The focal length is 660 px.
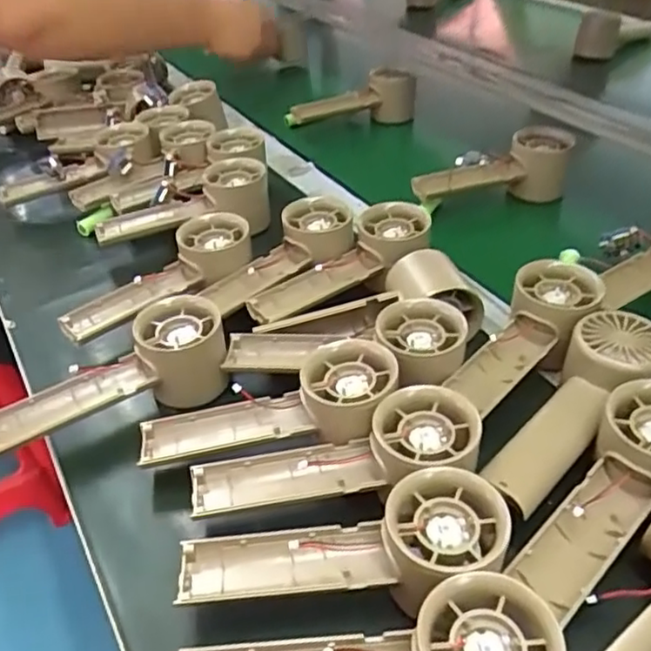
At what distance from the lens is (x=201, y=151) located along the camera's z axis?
0.66 meters

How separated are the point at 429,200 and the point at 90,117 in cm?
44.7

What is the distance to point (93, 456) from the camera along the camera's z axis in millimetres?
444

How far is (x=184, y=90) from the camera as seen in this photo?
2.561ft

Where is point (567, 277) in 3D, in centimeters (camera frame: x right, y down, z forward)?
(16.7, -3.3, 45.7)

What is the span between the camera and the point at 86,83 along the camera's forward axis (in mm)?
893

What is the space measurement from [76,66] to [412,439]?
2.302 feet

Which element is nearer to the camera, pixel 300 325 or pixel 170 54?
pixel 300 325

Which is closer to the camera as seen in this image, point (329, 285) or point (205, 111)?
point (329, 285)

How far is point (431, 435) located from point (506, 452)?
4.3cm

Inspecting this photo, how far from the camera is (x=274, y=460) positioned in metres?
0.38

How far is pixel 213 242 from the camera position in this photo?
52.5cm

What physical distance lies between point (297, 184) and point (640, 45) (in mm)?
667

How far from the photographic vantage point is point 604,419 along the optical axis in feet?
1.18

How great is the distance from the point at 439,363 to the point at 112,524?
0.706ft

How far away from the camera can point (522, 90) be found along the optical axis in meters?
0.89

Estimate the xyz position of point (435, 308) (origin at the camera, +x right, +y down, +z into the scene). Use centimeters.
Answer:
(7.1, -1.1, 42.9)

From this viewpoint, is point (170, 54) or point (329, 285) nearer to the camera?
point (329, 285)

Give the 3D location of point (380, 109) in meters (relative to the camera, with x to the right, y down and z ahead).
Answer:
(0.068, -0.267, 0.816)

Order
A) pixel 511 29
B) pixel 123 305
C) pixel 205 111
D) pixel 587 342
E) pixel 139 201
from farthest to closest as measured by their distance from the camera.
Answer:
pixel 511 29 → pixel 205 111 → pixel 139 201 → pixel 123 305 → pixel 587 342

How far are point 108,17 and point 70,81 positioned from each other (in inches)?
4.21

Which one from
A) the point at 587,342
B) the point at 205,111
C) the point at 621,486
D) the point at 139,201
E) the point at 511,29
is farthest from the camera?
the point at 511,29

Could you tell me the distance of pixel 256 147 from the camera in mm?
662
